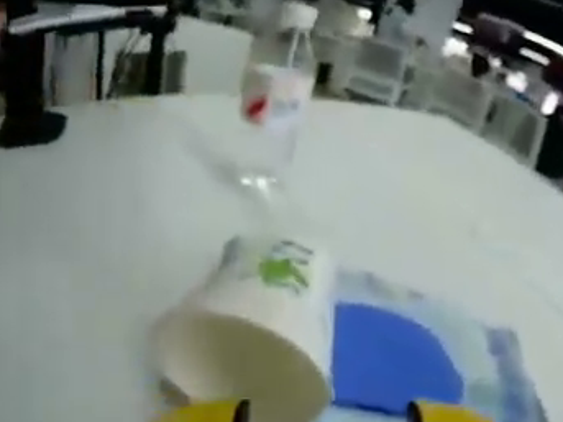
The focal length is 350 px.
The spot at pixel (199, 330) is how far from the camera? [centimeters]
approximately 11.8cm

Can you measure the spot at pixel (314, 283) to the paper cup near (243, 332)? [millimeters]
approximately 42mm

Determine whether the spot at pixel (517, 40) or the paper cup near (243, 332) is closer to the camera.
the paper cup near (243, 332)

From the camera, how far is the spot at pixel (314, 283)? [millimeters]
approximately 144mm

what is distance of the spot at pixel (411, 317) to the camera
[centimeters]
approximately 20.9cm

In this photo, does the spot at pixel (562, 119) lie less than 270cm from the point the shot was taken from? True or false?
true

